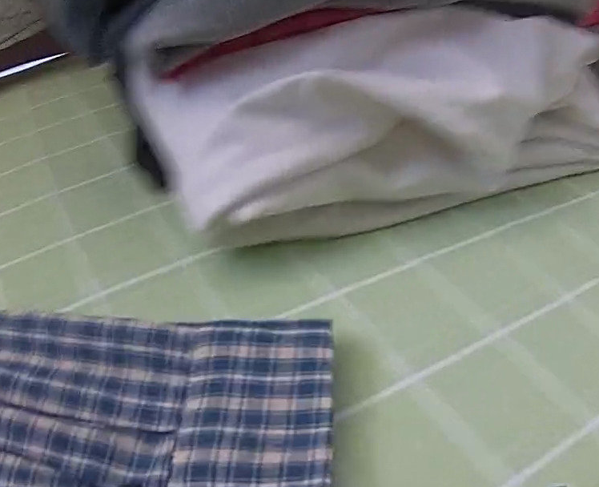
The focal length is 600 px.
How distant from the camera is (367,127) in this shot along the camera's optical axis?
0.741 ft

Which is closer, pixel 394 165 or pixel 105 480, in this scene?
pixel 105 480

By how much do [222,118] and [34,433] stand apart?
5.00 inches

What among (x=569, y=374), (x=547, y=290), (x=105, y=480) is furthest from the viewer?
(x=547, y=290)

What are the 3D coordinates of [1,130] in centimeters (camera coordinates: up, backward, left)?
(8.1, -35.9, 19.6)

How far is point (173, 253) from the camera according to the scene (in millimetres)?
239

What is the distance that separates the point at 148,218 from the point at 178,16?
0.298 feet

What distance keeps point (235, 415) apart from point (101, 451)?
4.1 centimetres

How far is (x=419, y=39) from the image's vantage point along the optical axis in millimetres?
239

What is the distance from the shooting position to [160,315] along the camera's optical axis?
210 millimetres

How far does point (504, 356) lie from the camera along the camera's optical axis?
0.19m

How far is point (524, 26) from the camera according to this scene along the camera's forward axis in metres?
0.26

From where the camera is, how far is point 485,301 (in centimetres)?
21.4

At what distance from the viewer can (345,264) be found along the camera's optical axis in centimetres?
23.0

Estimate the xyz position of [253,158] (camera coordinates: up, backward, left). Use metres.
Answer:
(0.031, -0.214, 0.017)

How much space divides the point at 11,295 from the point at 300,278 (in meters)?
0.12

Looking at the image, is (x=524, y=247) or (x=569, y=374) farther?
(x=524, y=247)

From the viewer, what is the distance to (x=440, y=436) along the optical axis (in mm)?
166

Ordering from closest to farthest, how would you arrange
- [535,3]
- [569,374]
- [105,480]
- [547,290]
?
[105,480], [569,374], [547,290], [535,3]

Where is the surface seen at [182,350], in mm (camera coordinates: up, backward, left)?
(-32, -183, 36)

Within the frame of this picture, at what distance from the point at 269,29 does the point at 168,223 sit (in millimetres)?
92
